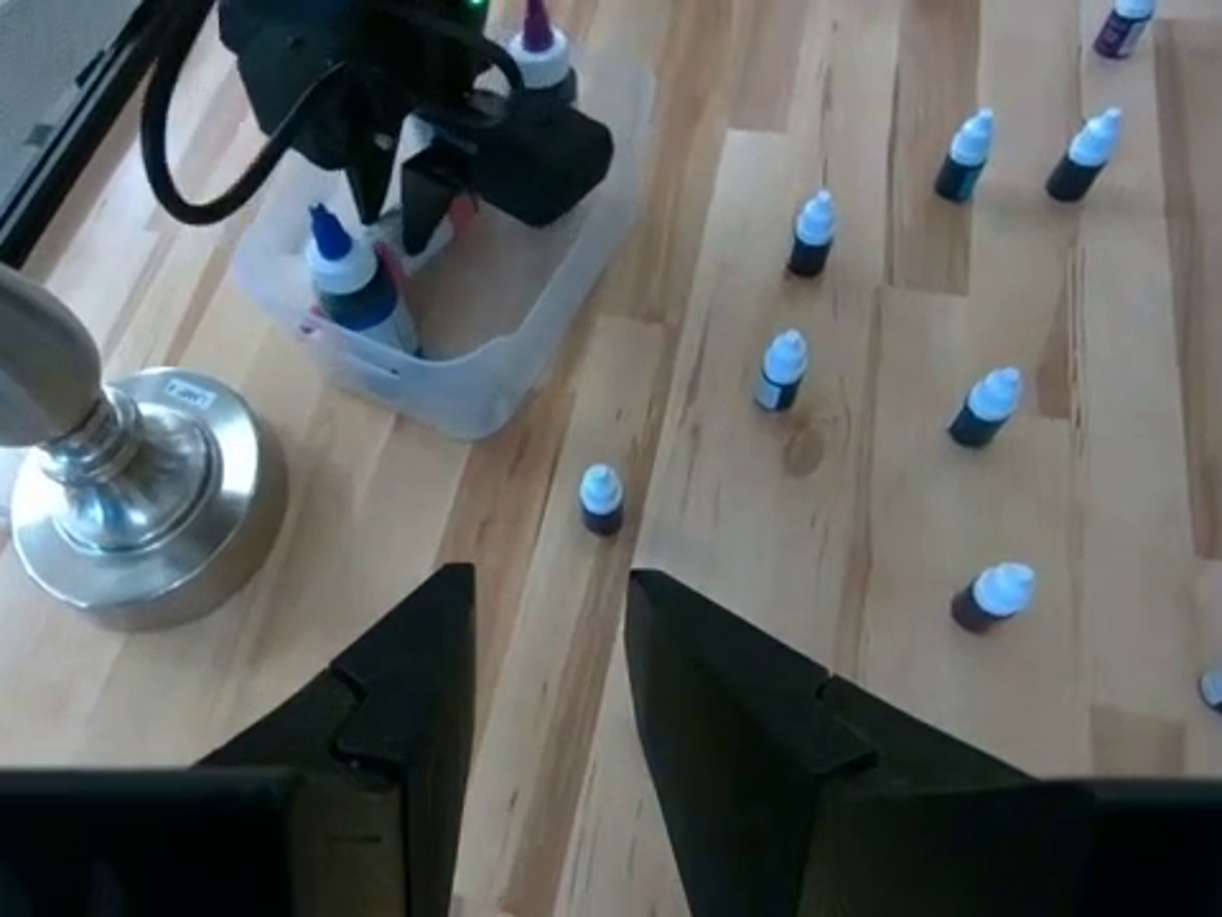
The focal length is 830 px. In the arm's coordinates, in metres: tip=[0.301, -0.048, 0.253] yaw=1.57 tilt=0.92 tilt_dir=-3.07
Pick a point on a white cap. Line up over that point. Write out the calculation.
White cap: at (996, 393)
Where the gripper would land: (585, 862)
Offset right in the picture ≈ 0.184 m
Offset up in the picture ≈ 0.169 m
Picture right, in the arm's axes = (cos(yaw), sin(yaw)) = (cos(1.57), sin(1.57)) = (0.001, 1.000)
Picture up, in the arm's axes = (-sin(yaw), cos(yaw)) = (-1.000, 0.001)
Move = offset right × picture right + offset up × picture up = 0.184 × (0.001, 1.000) + 0.169 × (-1.000, 0.001) = (-0.169, 0.184) m
New position = tip + move = (0.301, -0.048) + (-0.169, 0.184) = (0.132, 0.136) m
Distance to move = √((-0.169)² + 0.184²) = 0.250 m
Lined up before moving (within 0.02 m)? 0.250 ≥ 0.02, so no
